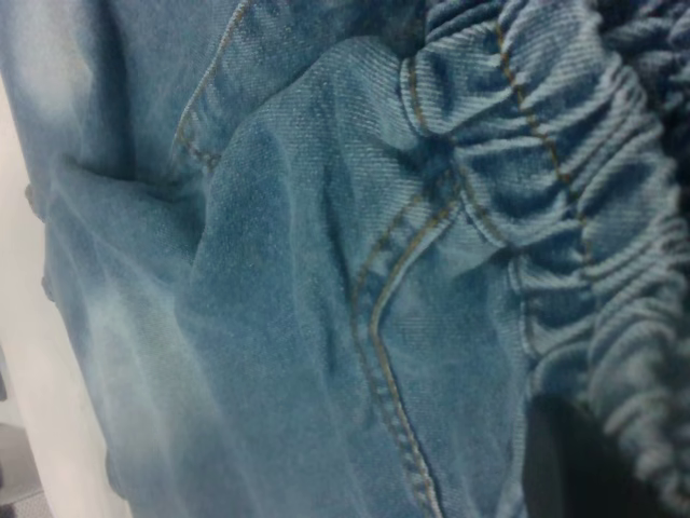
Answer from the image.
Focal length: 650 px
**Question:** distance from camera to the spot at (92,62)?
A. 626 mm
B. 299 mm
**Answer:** B

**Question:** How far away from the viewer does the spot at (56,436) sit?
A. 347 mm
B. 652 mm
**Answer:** B

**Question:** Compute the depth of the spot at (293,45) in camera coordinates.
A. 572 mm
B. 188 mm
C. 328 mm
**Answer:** B

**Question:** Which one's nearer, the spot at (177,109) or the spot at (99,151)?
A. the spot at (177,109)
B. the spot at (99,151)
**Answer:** A

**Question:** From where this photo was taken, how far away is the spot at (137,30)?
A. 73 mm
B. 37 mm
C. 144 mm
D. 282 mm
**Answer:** D

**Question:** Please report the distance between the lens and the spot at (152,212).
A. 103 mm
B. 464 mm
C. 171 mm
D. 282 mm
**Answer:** D

